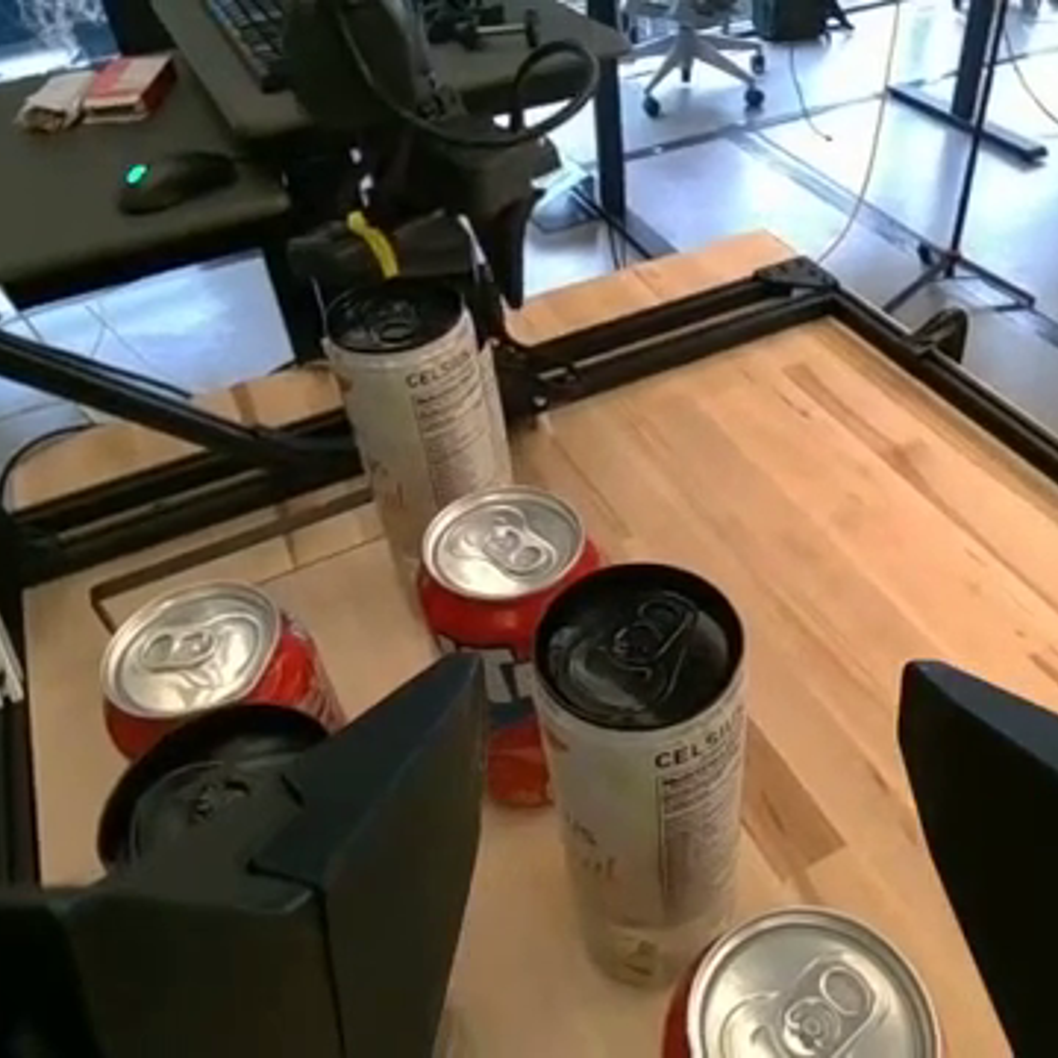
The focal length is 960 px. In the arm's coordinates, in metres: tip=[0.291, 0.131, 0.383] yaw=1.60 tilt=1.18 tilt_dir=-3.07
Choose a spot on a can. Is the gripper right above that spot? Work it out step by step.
Can: at (421, 412)
Where the gripper would land: below the picture
Gap right in the picture ≈ -0.103 m
Gap up in the picture ≈ 0.231 m
Picture right, in the arm's axes = (cos(yaw), sin(yaw)) = (cos(1.60), sin(1.60)) = (-0.029, 1.000)
Picture up, in the arm's axes = (-sin(yaw), cos(yaw)) = (-1.000, -0.029)
Move = gap right * picture right + gap up * picture up = -0.103 * (-0.029, 1.000) + 0.231 * (-1.000, -0.029) = (-0.228, -0.110) m
New position = tip + move = (0.291, 0.131) + (-0.228, -0.110) = (0.063, 0.021) m
Length of the move = sqrt((-0.228)^2 + (-0.110)^2) = 0.253 m
Lined up (within 0.02 m)? 0.253 >= 0.02, so no
